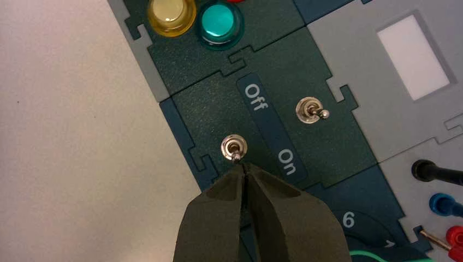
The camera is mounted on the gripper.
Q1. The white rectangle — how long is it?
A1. about 4.9 centimetres

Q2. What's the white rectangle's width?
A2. about 2.4 centimetres

